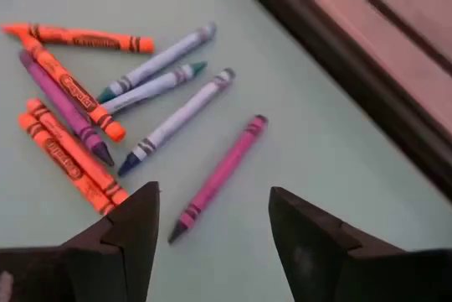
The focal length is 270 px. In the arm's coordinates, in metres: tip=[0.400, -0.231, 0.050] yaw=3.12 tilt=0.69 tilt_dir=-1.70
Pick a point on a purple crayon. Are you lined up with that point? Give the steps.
Purple crayon: pixel (255, 128)
Where the gripper would land if lowered vertically: (202, 210)
Gap right in the image ≈ 0.033 m
Gap up in the image ≈ 0.048 m
Image right, in the arm's axes = (cos(yaw), sin(yaw)) = (cos(3.12), sin(3.12)) = (-1.000, 0.022)
Image up, in the arm's axes = (-sin(yaw), cos(yaw)) = (-0.022, -1.000)
Move = gap right × image right + gap up × image up = 0.033 × (-1.000, 0.022) + 0.048 × (-0.022, -1.000) = (-0.034, -0.047) m
Goal = tip + move = (0.400, -0.231) + (-0.034, -0.047) = (0.366, -0.278) m
Distance to move = √((-0.034)² + (-0.047)²) = 0.058 m
Lined up (within 0.02 m)? 0.058 ≥ 0.02, so no
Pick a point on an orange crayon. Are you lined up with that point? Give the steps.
Orange crayon: pixel (112, 127)
Where the gripper would land if lowered vertically: (202, 210)
Gap right in the image ≈ -0.050 m
Gap up in the image ≈ 0.042 m
Image right, in the arm's axes = (cos(yaw), sin(yaw)) = (cos(3.12), sin(3.12)) = (-1.000, 0.022)
Image up, in the arm's axes = (-sin(yaw), cos(yaw)) = (-0.022, -1.000)
Move = gap right × image right + gap up × image up = -0.050 × (-1.000, 0.022) + 0.042 × (-0.022, -1.000) = (0.049, -0.043) m
Goal = tip + move = (0.400, -0.231) + (0.049, -0.043) = (0.449, -0.274) m
Distance to move = √(0.049² + (-0.043)²) = 0.065 m
Lined up (within 0.02 m)? 0.065 ≥ 0.02, so no
